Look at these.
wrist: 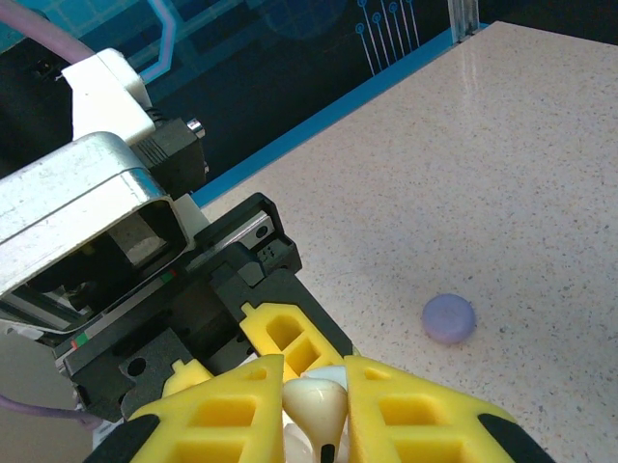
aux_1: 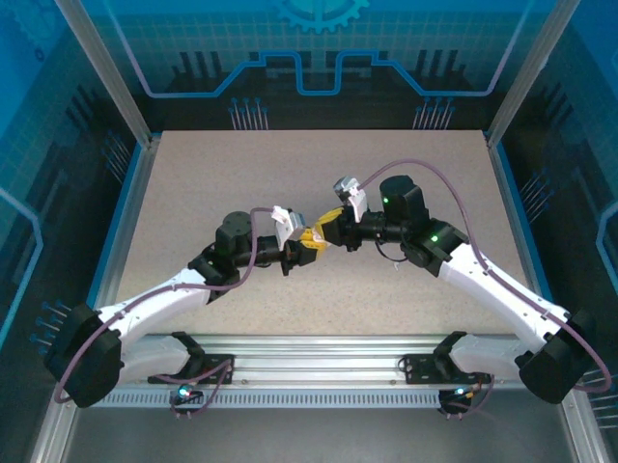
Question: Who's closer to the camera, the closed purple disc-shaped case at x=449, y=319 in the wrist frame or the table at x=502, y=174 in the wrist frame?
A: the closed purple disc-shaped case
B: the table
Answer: A

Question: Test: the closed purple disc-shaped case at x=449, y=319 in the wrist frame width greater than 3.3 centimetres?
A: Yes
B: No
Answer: A

